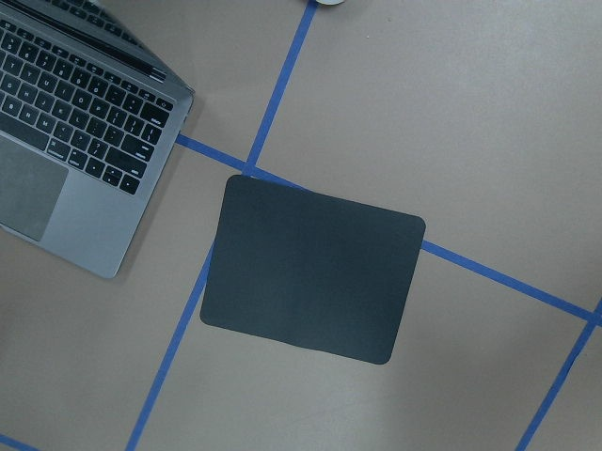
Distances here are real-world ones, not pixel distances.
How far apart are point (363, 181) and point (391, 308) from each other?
0.451ft

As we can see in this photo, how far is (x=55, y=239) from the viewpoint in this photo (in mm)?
451

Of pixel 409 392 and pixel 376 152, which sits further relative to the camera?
pixel 409 392

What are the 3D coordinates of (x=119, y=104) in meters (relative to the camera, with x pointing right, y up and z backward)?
(-0.180, 0.118, -0.429)

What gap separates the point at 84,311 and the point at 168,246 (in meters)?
0.12

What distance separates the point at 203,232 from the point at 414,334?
248 mm

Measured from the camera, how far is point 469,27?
41.6cm

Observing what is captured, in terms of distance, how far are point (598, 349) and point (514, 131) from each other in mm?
252

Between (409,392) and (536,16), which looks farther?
(409,392)

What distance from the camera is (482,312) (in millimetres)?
457

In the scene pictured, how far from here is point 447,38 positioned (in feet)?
1.37

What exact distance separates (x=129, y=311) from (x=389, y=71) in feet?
1.20

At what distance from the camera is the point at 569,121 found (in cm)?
42.6

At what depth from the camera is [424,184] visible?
439 mm

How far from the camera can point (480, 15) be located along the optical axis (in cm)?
41.4

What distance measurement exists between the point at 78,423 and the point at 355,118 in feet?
1.49

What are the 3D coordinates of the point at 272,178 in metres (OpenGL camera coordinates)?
(-0.030, 0.047, -0.443)

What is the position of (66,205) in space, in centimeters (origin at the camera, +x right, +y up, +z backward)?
(-24.1, 1.9, -44.5)

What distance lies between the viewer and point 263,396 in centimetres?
47.7

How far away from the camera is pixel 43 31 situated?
1.387ft

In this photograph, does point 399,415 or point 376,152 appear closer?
point 376,152
